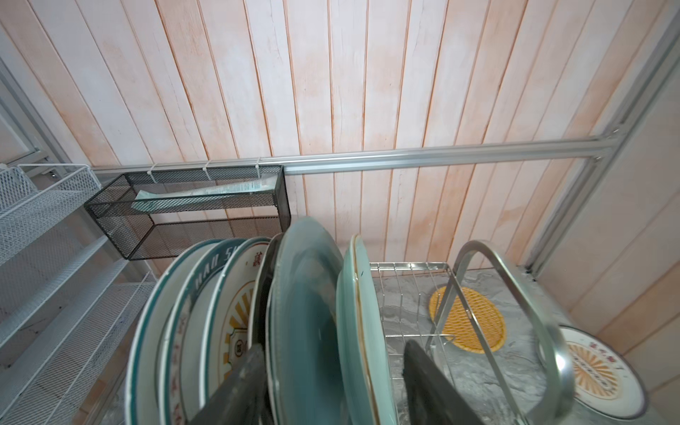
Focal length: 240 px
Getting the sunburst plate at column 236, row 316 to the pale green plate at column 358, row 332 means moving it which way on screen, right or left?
Right

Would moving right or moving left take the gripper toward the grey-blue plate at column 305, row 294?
Left

